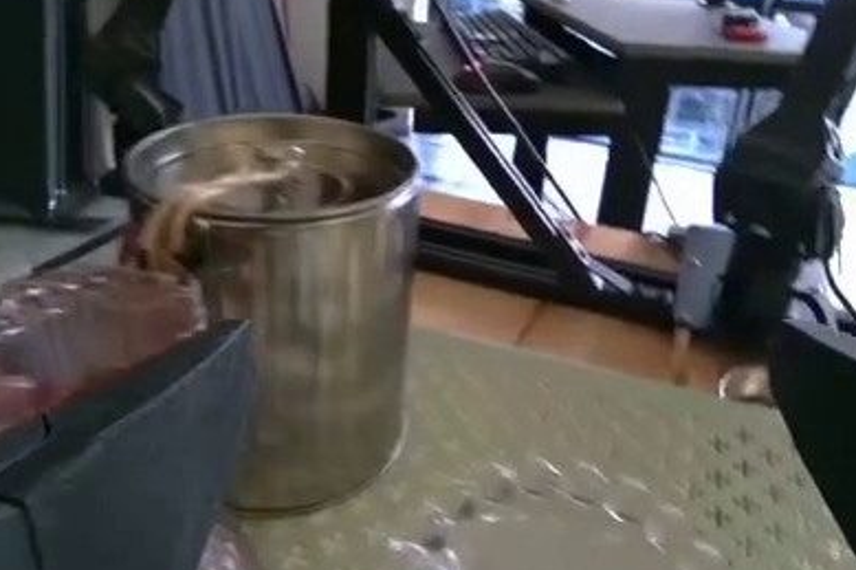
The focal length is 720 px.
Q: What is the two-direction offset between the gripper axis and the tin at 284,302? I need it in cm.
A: It's 5 cm left and 2 cm down.
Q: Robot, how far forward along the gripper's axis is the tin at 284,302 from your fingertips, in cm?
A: It's 5 cm.
